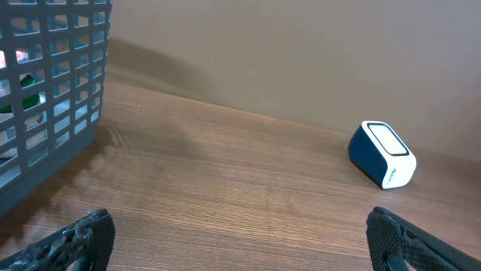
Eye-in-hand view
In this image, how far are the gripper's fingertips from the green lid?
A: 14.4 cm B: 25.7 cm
B
